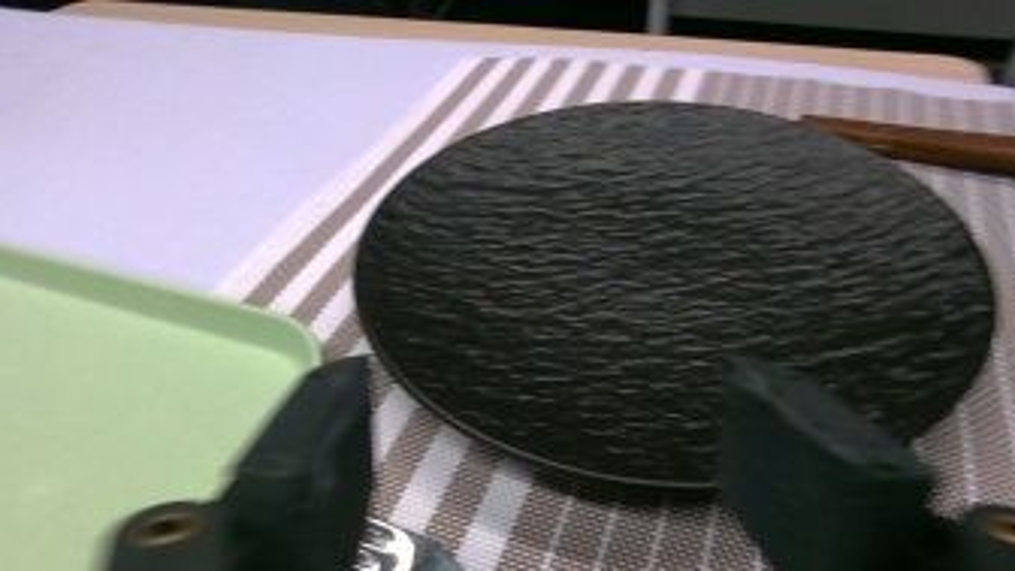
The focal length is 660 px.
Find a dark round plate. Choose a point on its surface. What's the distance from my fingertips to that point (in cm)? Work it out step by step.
Where the fingertips would meet: pixel (543, 399), depth ≈ 11.2 cm
Dark round plate: pixel (623, 243), depth ≈ 25.3 cm
Forward = object depth − fingertip depth = 25.3 − 11.2 = 14.1 cm
Right of the fingertips ≈ 4.2 cm
Down from the fingertips ≈ -5.2 cm
Straight-line distance = √(forward² + right² + down²) = √(14.1² + 4.2² + (-5.2)²) = 15.6 cm
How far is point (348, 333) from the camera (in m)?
0.240
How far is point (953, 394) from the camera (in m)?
0.171
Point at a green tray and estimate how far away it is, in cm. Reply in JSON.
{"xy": [67, 388], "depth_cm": 22.7}
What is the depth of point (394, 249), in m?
0.240
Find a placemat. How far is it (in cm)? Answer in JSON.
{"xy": [641, 554], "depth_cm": 17.0}
